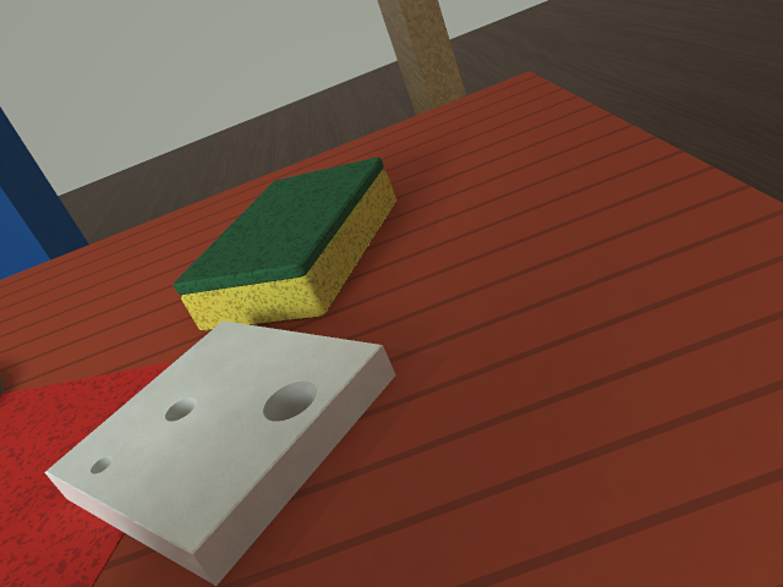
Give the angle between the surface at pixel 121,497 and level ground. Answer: Roughly 0°.
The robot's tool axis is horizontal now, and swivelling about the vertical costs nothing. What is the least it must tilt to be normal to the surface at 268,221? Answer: Roughly 90°.
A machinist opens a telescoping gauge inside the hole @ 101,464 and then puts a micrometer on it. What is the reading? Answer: Roughly 0.7 cm.
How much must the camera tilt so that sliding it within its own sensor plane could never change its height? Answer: Roughly 62°.
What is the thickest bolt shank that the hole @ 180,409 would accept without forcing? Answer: Roughly 1.1 cm.
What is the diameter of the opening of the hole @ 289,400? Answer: Roughly 1.8 cm.
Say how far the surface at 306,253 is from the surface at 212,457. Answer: Roughly 9.7 cm.
